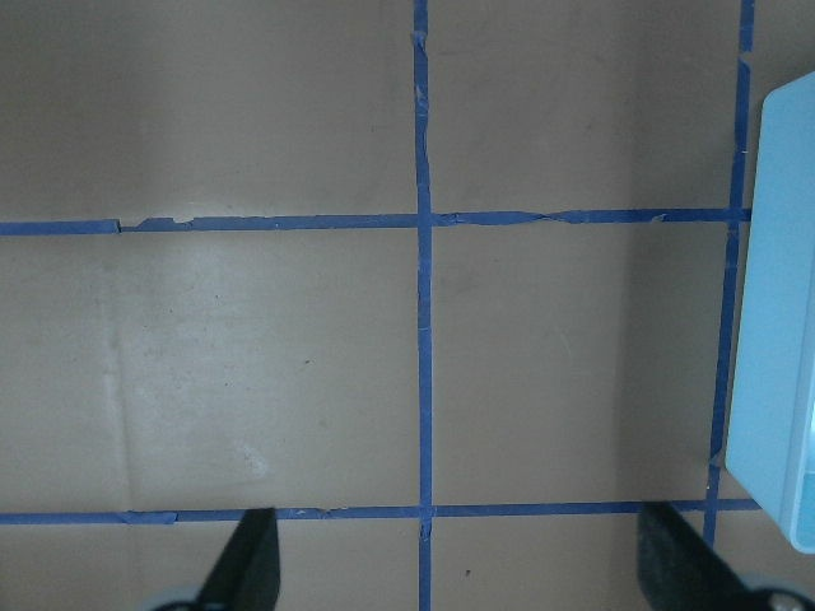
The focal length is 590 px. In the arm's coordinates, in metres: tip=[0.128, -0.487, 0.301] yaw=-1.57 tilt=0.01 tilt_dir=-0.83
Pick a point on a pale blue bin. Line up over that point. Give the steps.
Pale blue bin: pixel (771, 438)
Spot straight below the gripper: (423, 338)
Offset right in the picture ≈ 0.246 m
Offset up in the picture ≈ -0.068 m
Picture right, in the arm's axes = (cos(yaw), sin(yaw)) = (cos(-1.57), sin(-1.57)) = (0.001, -1.000)
Picture up, in the arm's axes = (-sin(yaw), cos(yaw)) = (1.000, 0.001)
Move = offset right * picture right + offset up * picture up = 0.246 * (0.001, -1.000) + (-0.068) * (1.000, 0.001) = (-0.068, -0.246) m
New position = tip + move = (0.128, -0.487) + (-0.068, -0.246) = (0.060, -0.733) m
Distance to move = sqrt((-0.068)^2 + (-0.246)^2) = 0.255 m
Lined up before the move (within 0.02 m)? 0.255 >= 0.02, so no
